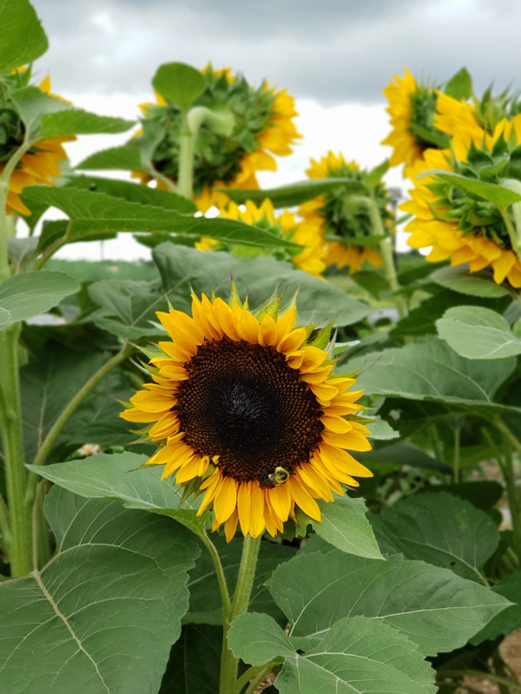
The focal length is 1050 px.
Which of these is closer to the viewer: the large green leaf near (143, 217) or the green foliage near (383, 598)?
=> the green foliage
